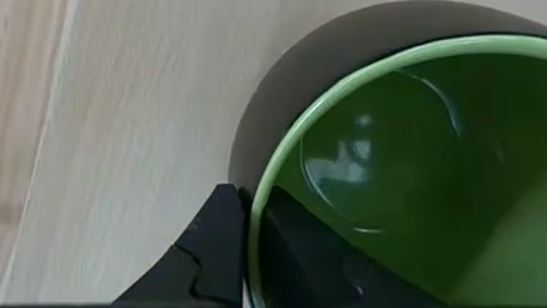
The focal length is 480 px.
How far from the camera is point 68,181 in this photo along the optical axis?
191mm

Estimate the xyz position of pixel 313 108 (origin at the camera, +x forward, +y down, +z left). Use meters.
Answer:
(0.089, -0.008, -0.007)

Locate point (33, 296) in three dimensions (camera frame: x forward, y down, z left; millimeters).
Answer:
(201, 63, 105)

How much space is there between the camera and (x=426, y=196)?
0.579 ft

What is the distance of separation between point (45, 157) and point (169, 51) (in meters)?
0.067

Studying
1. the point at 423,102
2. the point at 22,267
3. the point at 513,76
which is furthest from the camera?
the point at 22,267

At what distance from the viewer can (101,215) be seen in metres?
0.199

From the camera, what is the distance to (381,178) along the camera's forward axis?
175 mm

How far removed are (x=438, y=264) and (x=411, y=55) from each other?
0.325ft

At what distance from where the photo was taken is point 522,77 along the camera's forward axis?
132 mm

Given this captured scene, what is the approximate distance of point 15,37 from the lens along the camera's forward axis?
0.304 m

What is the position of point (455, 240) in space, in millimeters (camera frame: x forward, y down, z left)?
(167, 28, -59)

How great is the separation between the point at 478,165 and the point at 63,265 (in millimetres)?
167

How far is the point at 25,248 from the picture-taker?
0.195 metres

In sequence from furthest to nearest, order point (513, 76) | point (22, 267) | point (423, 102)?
point (22, 267) → point (423, 102) → point (513, 76)

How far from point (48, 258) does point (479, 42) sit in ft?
0.606

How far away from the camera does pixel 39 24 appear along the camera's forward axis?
12.04 inches

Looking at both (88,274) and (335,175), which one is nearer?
(335,175)

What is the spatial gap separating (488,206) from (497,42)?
0.090m

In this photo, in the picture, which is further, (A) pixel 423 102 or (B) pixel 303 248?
(A) pixel 423 102

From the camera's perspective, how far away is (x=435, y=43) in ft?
0.285

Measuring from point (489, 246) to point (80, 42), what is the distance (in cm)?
16.0

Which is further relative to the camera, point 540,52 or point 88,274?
point 88,274
